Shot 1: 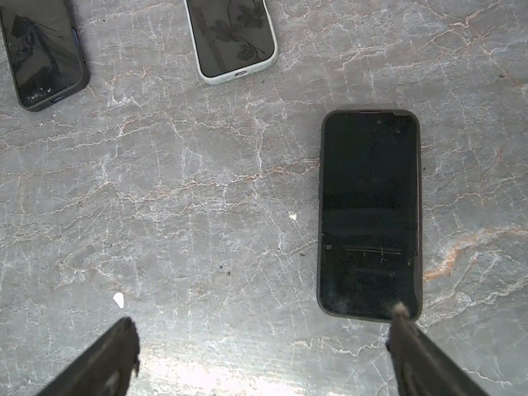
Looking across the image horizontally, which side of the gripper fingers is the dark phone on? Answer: right
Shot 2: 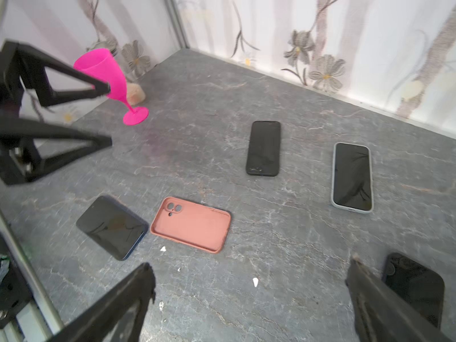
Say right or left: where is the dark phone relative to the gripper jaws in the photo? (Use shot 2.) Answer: left
